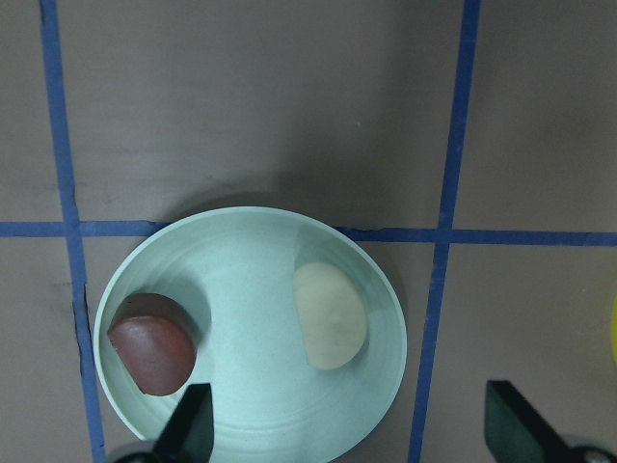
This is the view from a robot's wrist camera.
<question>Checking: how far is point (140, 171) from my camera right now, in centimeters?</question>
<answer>About 27.6 cm.</answer>
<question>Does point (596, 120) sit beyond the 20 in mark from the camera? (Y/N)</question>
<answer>N.</answer>
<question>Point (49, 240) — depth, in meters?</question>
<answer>About 0.286 m.</answer>
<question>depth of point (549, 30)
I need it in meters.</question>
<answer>About 0.263 m.</answer>
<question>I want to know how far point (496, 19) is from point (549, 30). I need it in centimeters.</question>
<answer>About 3.3 cm.</answer>
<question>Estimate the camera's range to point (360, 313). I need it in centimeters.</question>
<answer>About 27.1 cm.</answer>
